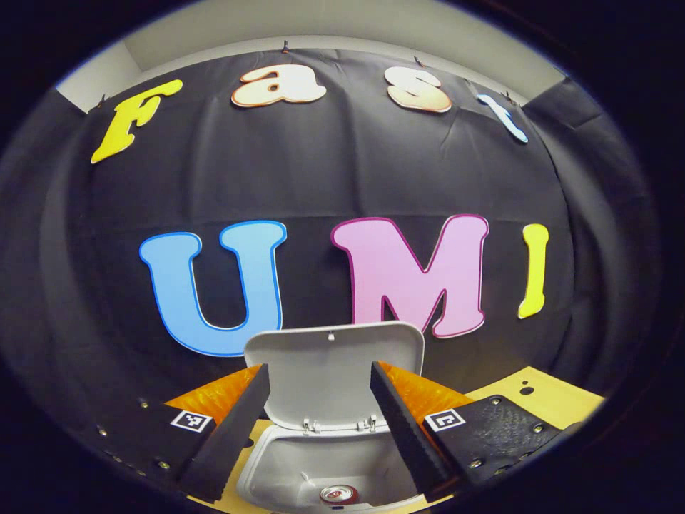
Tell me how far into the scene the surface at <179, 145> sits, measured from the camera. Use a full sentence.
From the lens, the surface at <179, 145> is about 34.9 centimetres away.

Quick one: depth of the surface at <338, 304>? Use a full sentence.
The surface at <338, 304> appears at a camera distance of 42.9 centimetres.

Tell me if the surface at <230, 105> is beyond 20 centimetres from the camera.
Yes.

